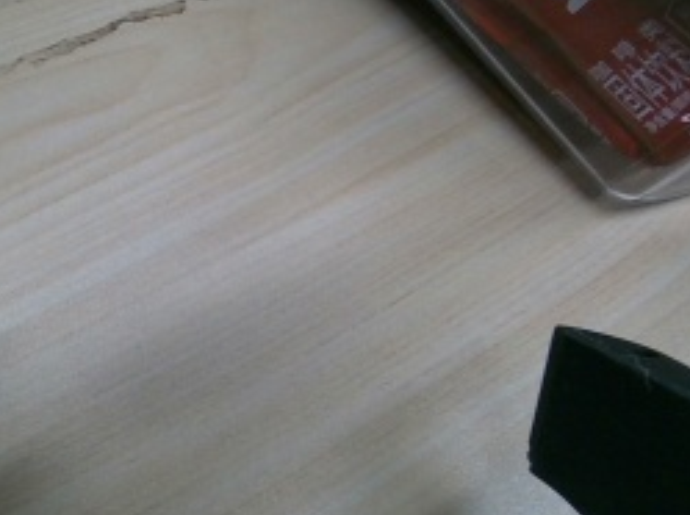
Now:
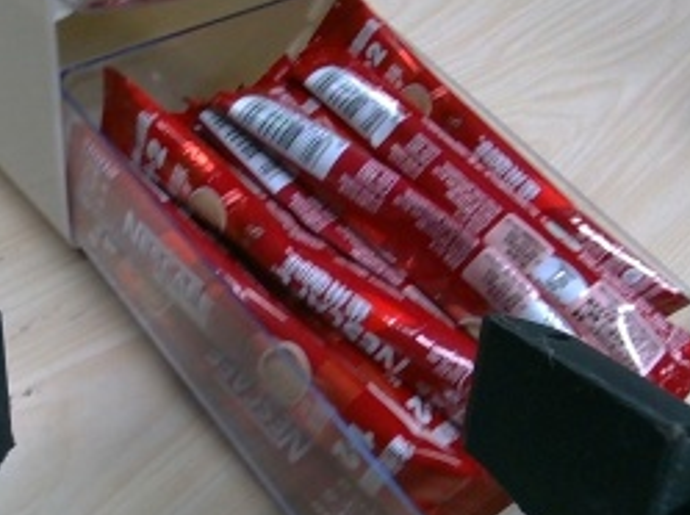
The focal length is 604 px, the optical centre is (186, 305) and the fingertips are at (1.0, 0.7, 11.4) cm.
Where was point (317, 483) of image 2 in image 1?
[604, 39]
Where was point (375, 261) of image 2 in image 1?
out of view
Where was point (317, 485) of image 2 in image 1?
[603, 43]
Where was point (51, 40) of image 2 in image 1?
out of view
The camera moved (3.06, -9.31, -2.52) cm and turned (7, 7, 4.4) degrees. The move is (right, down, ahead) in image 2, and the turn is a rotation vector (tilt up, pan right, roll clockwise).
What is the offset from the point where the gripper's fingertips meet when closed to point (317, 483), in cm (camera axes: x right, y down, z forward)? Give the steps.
Match in image 1: (604, 39)
Lens distortion: small
Corrected for the turn = (604, 39) rotated by (-7, -7, -4.4) degrees = (471, 113)
Parallax in y = 113 - 483 = -370 px
Pixels from centre = 113 - 305 = -192 px
Depth = (focal length · move down - pixels from centre · move ahead) / parallax = (604 · (-9.31) - (-192) · (-2.52)) / (-370) = (-5623.24 - 483.84) / (-370) = -6107.08 / (-370) = 16.5 cm
Right of the camera = (x - centre x) · depth / focal length = (317 - 186) · 16.5 / 604 = 3.6 cm
Down from the camera = (y - centre y) · depth / focal length = (483 - 305) · 16.5 / 604 = 4.9 cm
From the fingertips = (right, down, depth) - fingertips = (3.6, 4.9, 16.5) - (1.0, 0.7, 11.4) = (2.6, 4.2, 5.1) cm
Between the fingers? no
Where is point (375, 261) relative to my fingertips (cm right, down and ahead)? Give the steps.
Match in image 1: out of view, so can't triangulate
Estimated depth ≈ 16.5 cm
Right of the camera = (x - centre x) · depth / focal length = (375 - 186) · 16.5 / 604 = 5.2 cm
Down from the camera = (y - centre y) · depth / focal length = (261 - 305) · 16.5 / 604 = -1.2 cm
From the fingertips = (right, down, depth) - fingertips = (5.2, -1.2, 16.5) - (1.0, 0.7, 11.4) = (4.2, -1.9, 5.1) cm
Between the fingers? no
